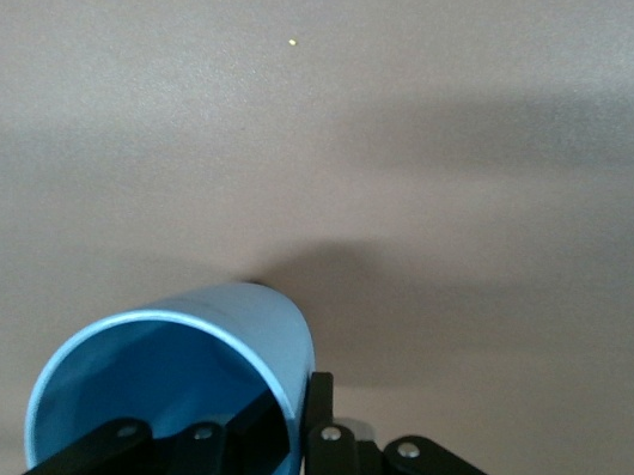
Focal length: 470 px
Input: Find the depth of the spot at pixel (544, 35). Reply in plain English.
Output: 0.193 meters or so.
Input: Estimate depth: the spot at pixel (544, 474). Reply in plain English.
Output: Maybe 0.248 meters.
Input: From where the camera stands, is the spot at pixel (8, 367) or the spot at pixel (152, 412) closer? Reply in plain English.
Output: The spot at pixel (152, 412) is in front.
